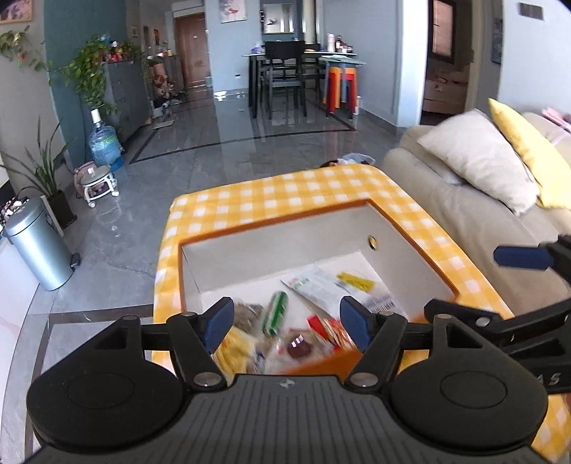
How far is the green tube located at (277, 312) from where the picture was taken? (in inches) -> Its depth is about 13.6 inches.
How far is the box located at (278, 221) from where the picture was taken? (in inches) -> Its depth is about 14.6 inches.
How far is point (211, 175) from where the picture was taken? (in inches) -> Its depth is about 65.3 inches.
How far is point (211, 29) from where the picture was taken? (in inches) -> Its depth is about 130.6 inches.
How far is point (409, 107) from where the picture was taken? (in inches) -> Its depth is about 79.7 inches.
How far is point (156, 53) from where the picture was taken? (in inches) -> Its depth is about 144.9 inches.
